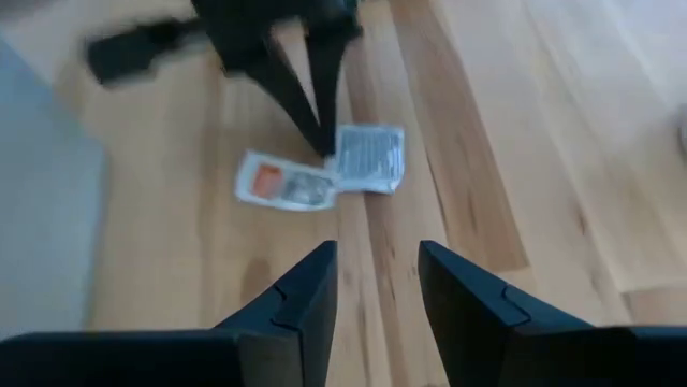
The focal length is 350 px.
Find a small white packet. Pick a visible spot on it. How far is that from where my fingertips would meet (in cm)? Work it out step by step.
Where the fingertips would meet: pixel (383, 252), depth: about 10.9 cm
Small white packet: pixel (282, 184), depth: about 21.4 cm
Ahead = object depth - fingertip depth = 21.4 - 10.9 = 10.5 cm
Right of the fingertips: about -5.2 cm
Down from the fingertips: about -2.4 cm
Distance = sqrt(ahead^2 + right^2 + down^2) = sqrt(10.5^2 + (-5.2)^2 + (-2.4)^2) = 12.0 cm
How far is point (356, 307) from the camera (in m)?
0.19
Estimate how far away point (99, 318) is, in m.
0.18
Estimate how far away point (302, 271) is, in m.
0.08
